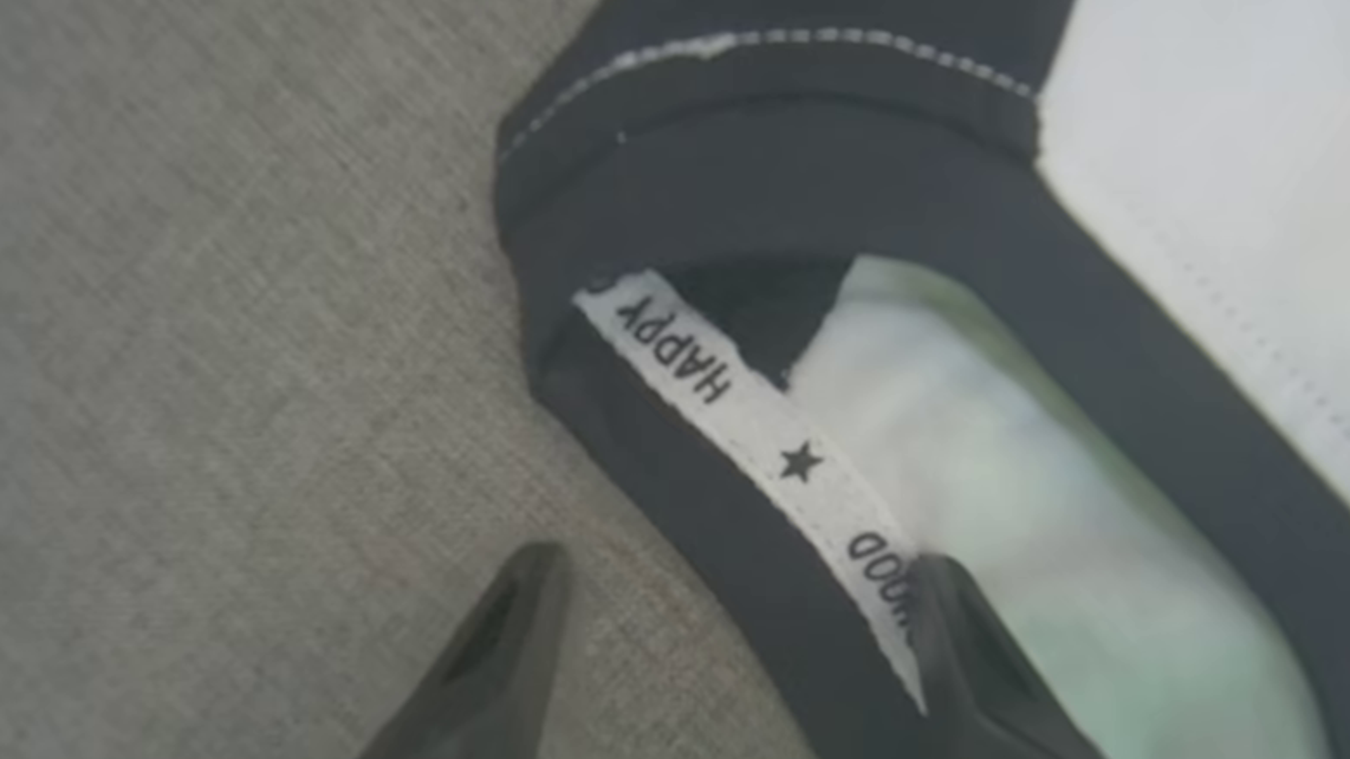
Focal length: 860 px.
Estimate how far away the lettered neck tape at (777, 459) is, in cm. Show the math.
True span ≈ 5.0 cm
Edge pixels: (622, 277), (911, 616)
Span in the image = √((911 − 622)² + (616 − 277)²) = 445 px
Depth = focal length × true span / span in the image = 860 × 5.0 / 445 = 9.7 cm
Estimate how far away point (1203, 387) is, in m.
0.089
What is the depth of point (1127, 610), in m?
0.097
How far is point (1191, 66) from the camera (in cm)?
8.8
